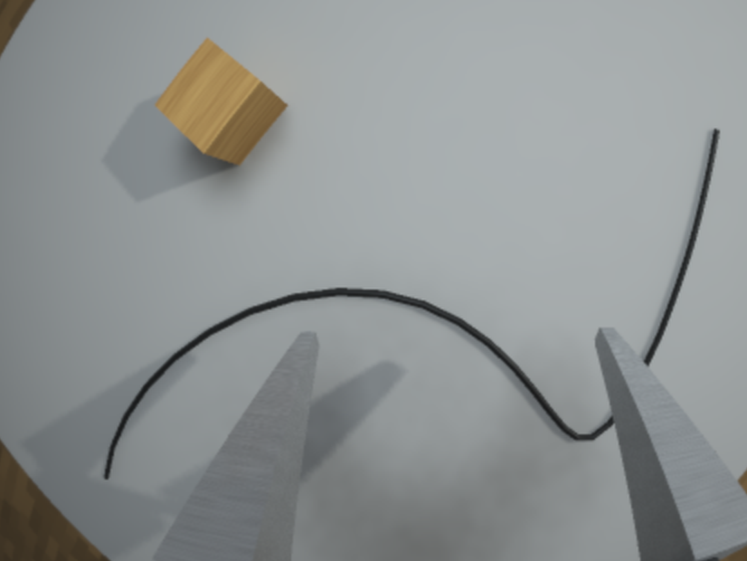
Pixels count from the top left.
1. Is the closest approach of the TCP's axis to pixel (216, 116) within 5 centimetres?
no
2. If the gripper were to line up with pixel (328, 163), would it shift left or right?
Left, that's it.
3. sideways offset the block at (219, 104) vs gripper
Looks like 9.2 centimetres left.
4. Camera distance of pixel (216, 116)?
14.6 centimetres from the camera.
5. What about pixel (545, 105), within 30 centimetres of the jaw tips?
yes
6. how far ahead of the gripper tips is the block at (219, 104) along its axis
Around 5.8 centimetres forward.
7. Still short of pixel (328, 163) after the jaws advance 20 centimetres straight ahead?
no
